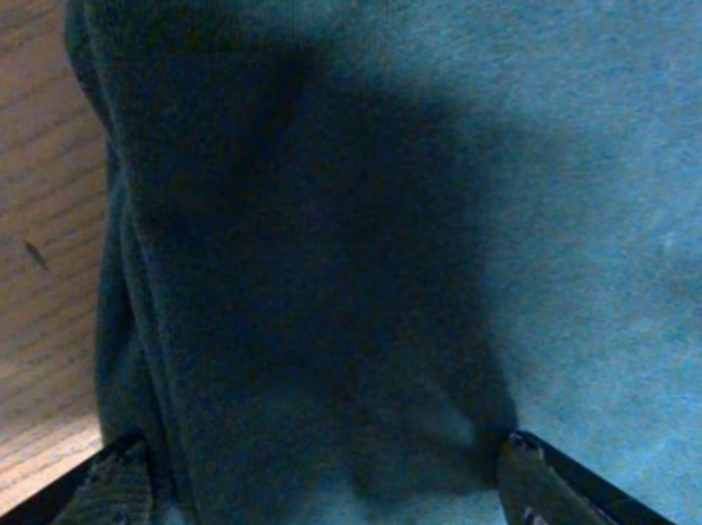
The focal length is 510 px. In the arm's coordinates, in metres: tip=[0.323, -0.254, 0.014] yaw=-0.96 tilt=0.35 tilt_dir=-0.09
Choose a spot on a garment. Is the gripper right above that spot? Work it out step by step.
Garment: pixel (465, 211)
Where the gripper would land: (322, 460)
Offset right in the picture ≈ 0.027 m
Offset up in the picture ≈ 0.046 m
Picture right, in the arm's axes = (cos(yaw), sin(yaw)) = (cos(-0.96), sin(-0.96)) = (0.574, -0.819)
Picture up, in the arm's axes = (-sin(yaw), cos(yaw)) = (0.819, 0.574)
Move = offset right * picture right + offset up * picture up = 0.027 * (0.574, -0.819) + 0.046 * (0.819, 0.574) = (0.053, 0.004) m
Goal = tip + move = (0.323, -0.254) + (0.053, 0.004) = (0.376, -0.250) m
Length of the move = sqrt(0.053^2 + 0.004^2) = 0.053 m
Lined up (within 0.02 m)? 0.053 >= 0.02, so no
